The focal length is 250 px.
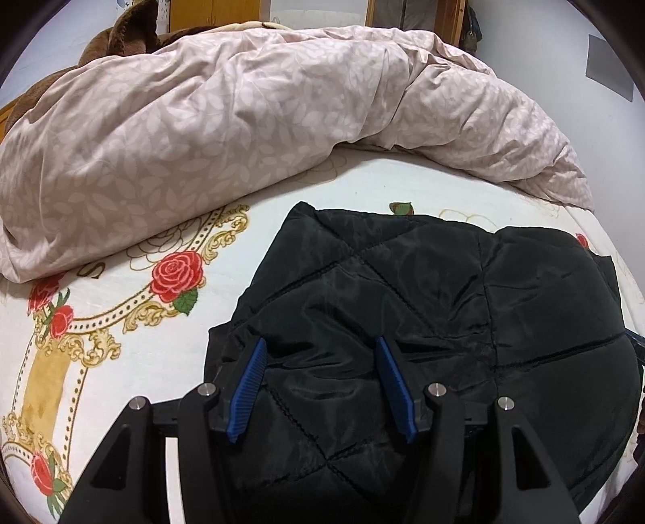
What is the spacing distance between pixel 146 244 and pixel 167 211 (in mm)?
55

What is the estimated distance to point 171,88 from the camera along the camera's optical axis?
16.9 cm

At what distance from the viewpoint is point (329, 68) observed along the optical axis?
0.235 m

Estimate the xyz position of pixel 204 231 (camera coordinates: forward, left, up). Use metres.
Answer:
(0.262, 0.132, 0.053)

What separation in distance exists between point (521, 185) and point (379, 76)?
435 mm

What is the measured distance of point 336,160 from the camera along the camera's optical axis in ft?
1.286

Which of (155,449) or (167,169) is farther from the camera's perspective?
(167,169)

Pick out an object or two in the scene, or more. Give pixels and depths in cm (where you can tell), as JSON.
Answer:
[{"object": "brown plush", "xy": [120, 32]}, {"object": "black quilted jacket", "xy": [422, 305], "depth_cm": 13.4}, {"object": "crumpled beige leaf-print duvet", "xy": [241, 105], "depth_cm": 20.5}, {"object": "white rose-printed bed sheet", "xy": [120, 362], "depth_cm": 15.5}]

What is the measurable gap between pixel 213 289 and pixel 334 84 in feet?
0.952

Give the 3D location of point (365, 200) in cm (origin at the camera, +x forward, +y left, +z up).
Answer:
(31.3, -6.1, 10.0)

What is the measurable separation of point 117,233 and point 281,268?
21.3 cm

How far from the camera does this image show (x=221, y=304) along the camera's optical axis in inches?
8.03

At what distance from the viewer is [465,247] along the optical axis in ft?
0.491

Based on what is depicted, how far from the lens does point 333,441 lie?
0.090m

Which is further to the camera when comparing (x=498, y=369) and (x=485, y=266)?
(x=485, y=266)

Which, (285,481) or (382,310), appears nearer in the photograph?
(285,481)

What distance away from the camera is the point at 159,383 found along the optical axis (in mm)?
152

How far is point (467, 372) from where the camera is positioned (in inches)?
4.35
